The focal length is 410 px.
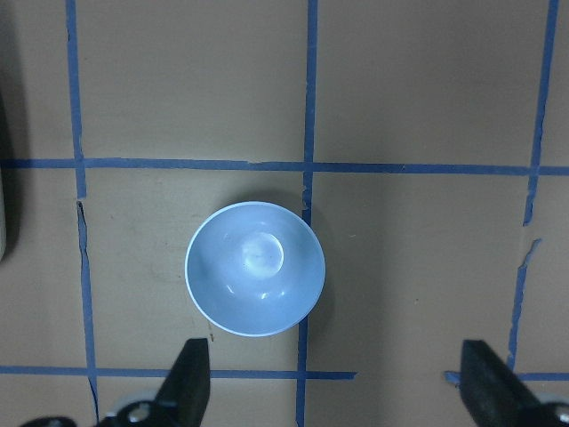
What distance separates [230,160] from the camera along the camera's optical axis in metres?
0.436

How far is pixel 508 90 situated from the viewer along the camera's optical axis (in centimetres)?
42.2

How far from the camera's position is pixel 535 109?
1.396 feet

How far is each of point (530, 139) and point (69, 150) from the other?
483mm

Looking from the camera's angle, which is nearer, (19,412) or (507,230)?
(507,230)

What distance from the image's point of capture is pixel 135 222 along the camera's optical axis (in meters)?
0.447

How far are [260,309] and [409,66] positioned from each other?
0.293 meters

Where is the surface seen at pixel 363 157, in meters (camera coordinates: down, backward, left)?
(-0.061, -0.434, -0.080)

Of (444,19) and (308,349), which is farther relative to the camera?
(308,349)

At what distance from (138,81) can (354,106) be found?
223mm

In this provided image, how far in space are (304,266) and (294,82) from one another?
189mm

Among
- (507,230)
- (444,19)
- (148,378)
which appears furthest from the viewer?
(148,378)

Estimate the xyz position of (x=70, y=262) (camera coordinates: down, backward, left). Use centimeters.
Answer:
(5.2, -45.4, 23.8)

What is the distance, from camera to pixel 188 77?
0.420 m

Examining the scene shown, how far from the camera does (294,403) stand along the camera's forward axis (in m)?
0.483

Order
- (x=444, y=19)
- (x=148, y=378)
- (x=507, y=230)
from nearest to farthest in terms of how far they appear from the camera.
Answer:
1. (x=444, y=19)
2. (x=507, y=230)
3. (x=148, y=378)

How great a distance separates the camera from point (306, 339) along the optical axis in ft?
1.546

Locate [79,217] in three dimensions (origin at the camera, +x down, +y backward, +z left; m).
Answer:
(0.002, -0.445, 0.224)

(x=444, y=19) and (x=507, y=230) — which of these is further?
(x=507, y=230)

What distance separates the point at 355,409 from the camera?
0.485m

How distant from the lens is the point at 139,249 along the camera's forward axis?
452 mm

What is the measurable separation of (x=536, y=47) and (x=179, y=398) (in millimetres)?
468

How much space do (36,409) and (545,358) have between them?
597 mm
